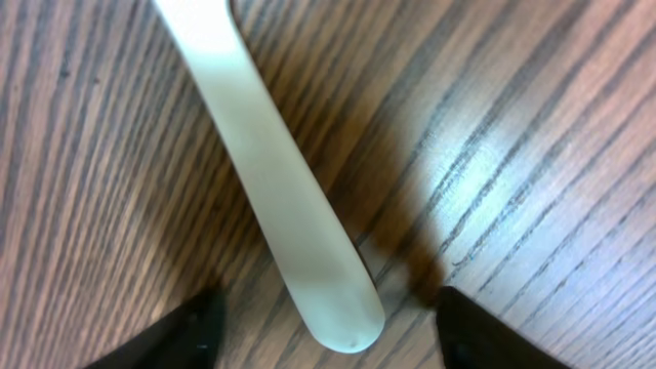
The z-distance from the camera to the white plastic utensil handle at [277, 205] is 3.3 inches.
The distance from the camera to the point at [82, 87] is 2.8 inches.
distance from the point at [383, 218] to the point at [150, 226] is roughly 2.4 inches
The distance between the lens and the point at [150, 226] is 3.4 inches.
